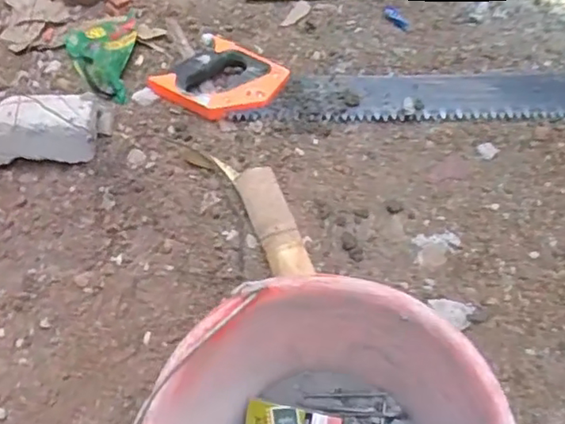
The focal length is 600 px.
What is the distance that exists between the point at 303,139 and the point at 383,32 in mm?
210

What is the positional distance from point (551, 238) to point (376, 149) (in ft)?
0.68

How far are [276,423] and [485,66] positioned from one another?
0.51m

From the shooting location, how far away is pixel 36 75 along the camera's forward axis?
0.75 meters

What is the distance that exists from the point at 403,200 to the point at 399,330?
9.56 inches

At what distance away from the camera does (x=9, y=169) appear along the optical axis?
2.239 feet

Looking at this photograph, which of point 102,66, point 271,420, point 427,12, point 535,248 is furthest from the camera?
point 427,12

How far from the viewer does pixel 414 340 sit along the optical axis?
44.6 centimetres

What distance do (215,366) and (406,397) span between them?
0.588 feet

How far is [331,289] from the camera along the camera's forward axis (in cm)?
44.3

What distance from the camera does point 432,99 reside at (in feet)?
2.41

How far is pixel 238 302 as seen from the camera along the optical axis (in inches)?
17.21

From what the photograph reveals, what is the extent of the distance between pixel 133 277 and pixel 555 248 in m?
0.44

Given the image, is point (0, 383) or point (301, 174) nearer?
point (0, 383)

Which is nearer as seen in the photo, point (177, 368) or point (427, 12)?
point (177, 368)

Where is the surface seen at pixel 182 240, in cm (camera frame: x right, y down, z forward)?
(-10.7, 3.1, 63.7)

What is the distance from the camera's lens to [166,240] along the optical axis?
2.093 feet

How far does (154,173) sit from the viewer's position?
2.218ft

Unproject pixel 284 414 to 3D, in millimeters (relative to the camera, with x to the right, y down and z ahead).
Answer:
(2, 172, 508)

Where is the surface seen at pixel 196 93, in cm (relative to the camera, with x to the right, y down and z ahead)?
(-10.3, -14.3, 72.1)

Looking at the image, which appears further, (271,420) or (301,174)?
(301,174)

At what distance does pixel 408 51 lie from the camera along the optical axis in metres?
0.78

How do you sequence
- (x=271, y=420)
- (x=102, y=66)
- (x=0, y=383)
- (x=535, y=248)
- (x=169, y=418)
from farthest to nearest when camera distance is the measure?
(x=102, y=66)
(x=535, y=248)
(x=0, y=383)
(x=271, y=420)
(x=169, y=418)
